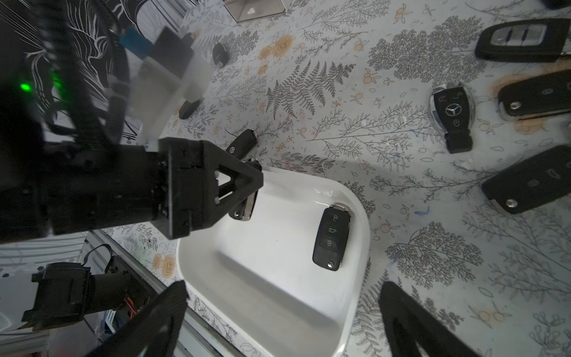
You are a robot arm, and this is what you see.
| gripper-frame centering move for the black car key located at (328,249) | right: 5 centimetres, down: 8 centimetres |
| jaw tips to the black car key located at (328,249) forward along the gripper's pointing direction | 11 centimetres |
